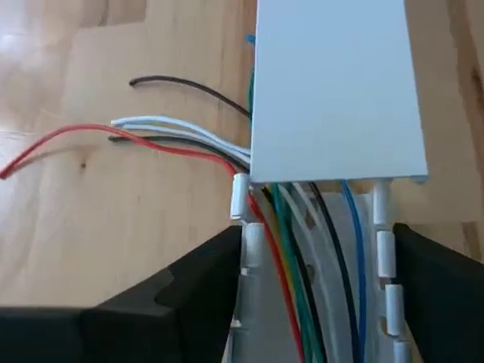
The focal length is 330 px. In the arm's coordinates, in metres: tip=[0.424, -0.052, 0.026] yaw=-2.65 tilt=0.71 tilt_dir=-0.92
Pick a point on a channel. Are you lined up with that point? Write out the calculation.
Channel: pixel (245, 242)
Where the gripper would land if lowered straight down: (315, 248)
Offset right in the image ≈ -0.019 m
Offset up in the image ≈ -0.002 m
Image right, in the arm's axes = (cos(yaw), sin(yaw)) = (cos(-2.65), sin(-2.65)) = (-0.882, -0.472)
Image up, in the arm's axes = (-sin(yaw), cos(yaw)) = (0.472, -0.882)
Move = offset right × image right + offset up × image up = -0.019 × (-0.882, -0.472) + (-0.002) × (0.472, -0.882) = (0.016, 0.011) m
Goal = tip + move = (0.424, -0.052) + (0.016, 0.011) = (0.440, -0.041) m
Length of the move = √(0.016² + 0.011²) = 0.019 m
Lined up (within 0.02 m)? 0.019 < 0.02, so yes
